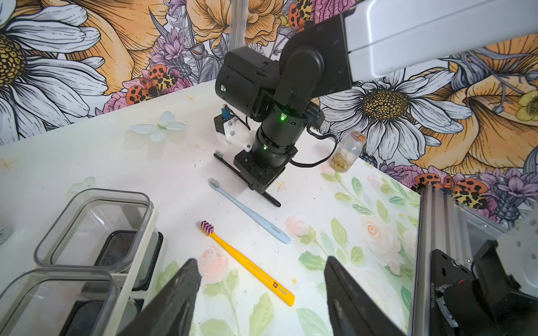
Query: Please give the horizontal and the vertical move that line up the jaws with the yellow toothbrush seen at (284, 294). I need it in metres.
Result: Right by 0.031 metres, down by 0.197 metres
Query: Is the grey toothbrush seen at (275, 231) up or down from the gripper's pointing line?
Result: Down
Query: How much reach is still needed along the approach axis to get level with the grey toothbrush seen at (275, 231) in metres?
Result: Roughly 0.186 metres
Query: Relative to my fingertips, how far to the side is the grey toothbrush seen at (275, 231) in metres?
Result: Right by 0.022 metres
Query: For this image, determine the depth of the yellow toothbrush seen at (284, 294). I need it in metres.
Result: Roughly 0.275 metres
